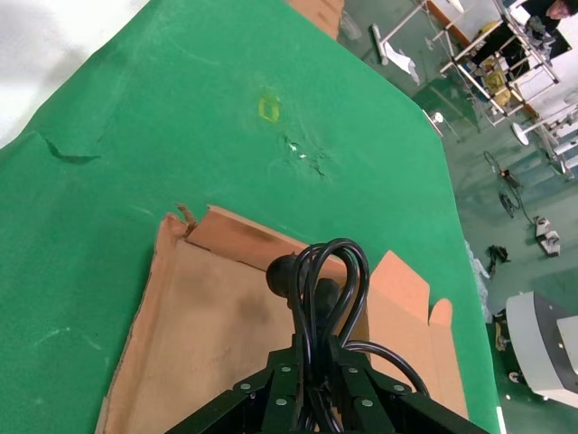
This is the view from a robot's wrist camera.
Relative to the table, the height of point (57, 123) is 25 millimeters.
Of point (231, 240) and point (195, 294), point (195, 294) is lower.
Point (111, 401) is 39 millimeters above the table.
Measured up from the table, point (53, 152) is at 21 millimeters.
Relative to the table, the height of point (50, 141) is 24 millimeters.
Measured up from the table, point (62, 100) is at 19 millimeters.
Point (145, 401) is 0 millimeters above the table.
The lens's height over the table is 290 millimeters.
